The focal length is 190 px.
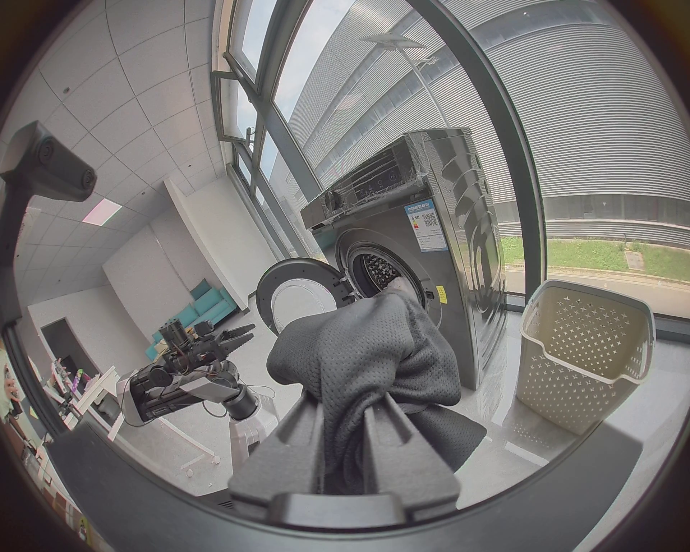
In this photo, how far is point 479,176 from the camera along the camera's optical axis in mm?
402

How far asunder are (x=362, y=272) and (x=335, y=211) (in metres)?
0.319

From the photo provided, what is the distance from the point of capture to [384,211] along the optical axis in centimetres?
40.9

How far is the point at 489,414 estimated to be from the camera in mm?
397

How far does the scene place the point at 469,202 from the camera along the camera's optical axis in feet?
1.210

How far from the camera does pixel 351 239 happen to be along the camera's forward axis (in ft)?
1.899

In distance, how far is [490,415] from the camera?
0.396 m

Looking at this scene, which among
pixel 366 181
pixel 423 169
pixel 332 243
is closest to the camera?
pixel 423 169

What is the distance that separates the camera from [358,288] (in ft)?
2.550

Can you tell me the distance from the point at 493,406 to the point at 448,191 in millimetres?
634

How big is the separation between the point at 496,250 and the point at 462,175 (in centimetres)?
27.4

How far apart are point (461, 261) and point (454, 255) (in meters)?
0.037

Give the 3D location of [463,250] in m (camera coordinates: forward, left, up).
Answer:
(0.360, -0.254, 0.055)

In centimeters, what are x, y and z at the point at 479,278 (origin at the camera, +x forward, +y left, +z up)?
(41.5, -34.0, -0.5)

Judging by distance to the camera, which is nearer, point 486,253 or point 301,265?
point 486,253

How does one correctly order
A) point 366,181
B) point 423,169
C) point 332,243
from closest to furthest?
point 423,169
point 366,181
point 332,243

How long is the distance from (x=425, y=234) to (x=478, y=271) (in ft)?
0.621

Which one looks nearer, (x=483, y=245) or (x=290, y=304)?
(x=483, y=245)

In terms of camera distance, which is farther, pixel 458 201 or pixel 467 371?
pixel 467 371

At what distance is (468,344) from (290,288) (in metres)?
0.694

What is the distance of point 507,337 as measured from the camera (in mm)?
563

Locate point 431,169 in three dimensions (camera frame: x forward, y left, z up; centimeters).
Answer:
(29.2, -15.6, 19.4)

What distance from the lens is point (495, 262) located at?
0.477m
